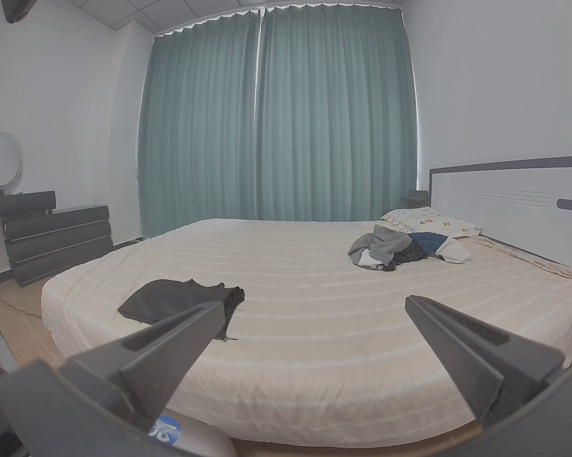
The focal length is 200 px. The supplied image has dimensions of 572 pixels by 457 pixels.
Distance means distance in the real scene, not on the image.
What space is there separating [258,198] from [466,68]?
210.9cm

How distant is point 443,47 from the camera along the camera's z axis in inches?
34.07

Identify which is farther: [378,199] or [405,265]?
[378,199]

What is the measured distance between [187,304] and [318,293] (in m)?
0.369

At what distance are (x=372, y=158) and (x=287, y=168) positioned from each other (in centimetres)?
86.7

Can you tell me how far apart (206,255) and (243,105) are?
67.21 inches

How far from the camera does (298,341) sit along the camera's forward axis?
1.300 ft

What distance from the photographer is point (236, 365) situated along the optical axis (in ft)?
1.115

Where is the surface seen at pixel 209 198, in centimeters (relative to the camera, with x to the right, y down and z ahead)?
(-85.8, -31.9, 215.5)

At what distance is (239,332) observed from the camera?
426mm

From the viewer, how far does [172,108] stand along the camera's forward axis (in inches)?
78.44

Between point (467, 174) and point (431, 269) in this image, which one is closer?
point (431, 269)

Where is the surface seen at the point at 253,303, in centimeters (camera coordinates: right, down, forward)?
(-9.2, 20.7, 54.4)

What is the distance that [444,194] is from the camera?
123.8 centimetres

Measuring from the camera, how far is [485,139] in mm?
746

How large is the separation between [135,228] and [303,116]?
2.453m

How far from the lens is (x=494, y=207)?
0.736m

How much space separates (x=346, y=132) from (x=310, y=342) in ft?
6.147

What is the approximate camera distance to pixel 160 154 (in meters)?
2.140

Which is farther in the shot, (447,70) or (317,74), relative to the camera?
(317,74)

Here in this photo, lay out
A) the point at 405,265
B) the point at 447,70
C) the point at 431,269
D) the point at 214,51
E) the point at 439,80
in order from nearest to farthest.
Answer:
the point at 431,269, the point at 405,265, the point at 447,70, the point at 439,80, the point at 214,51

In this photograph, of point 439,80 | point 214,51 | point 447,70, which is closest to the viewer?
point 447,70

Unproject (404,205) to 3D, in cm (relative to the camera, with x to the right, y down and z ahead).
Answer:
(123.0, -21.5, 183.8)
